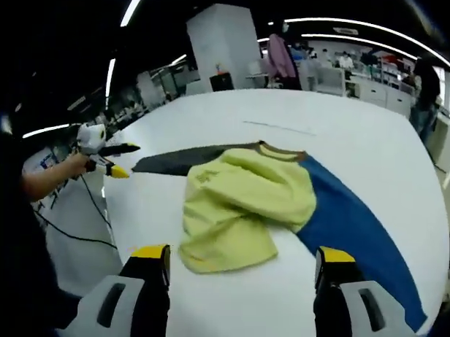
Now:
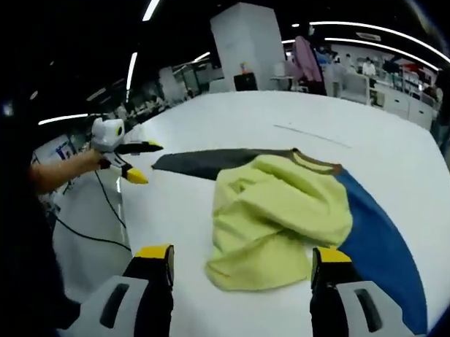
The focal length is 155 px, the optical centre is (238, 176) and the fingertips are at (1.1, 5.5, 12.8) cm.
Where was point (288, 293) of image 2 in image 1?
[255, 272]
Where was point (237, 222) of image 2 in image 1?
[202, 208]
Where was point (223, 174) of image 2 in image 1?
[193, 170]
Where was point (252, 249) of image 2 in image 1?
[218, 232]
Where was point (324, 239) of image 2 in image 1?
[288, 220]
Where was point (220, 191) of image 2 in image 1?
[191, 184]
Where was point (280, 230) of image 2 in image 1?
[244, 214]
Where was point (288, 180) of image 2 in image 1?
[253, 170]
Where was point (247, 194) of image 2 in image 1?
[210, 183]
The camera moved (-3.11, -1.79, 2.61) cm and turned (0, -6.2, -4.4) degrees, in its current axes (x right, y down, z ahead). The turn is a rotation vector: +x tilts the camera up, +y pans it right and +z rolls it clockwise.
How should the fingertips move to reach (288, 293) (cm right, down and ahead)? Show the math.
Same point in image 1: (255, 272)
Lens distortion: too large to triangulate
Depth by eye ≈ 14.9 cm
Right of the camera ≈ 6.3 cm
Down from the camera ≈ 15.1 cm
Offset = (right, down, depth) - fingertips = (6.3, 15.1, 14.9) - (1.1, 5.5, 12.8) = (5.2, 9.6, 2.1) cm
Between the fingers? no
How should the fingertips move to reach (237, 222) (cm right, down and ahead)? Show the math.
Same point in image 1: (202, 208)
Lens distortion: small
With the camera's turn undone = (202, 208) rotated by (0, 6.2, 4.4) degrees = (217, 205)
Disparity in x = 217 - 237 = -20 px
Pixels from centre = 217 - 238 = -21 px
Depth = (focal length · move right - pixels from centre · move ahead) / disparity = (155 · (-3.11) - (-21) · 2.61) / (-20) = (-482.05 - (-54.81)) / (-20) = -427.24 / (-20) = 21.4 cm
Right of the camera ≈ -0.3 cm
Down from the camera ≈ 6.6 cm
Offset = (right, down, depth) - fingertips = (-0.3, 6.6, 21.4) - (1.1, 5.5, 12.8) = (-1.4, 1.1, 8.6) cm
Between the fingers? no
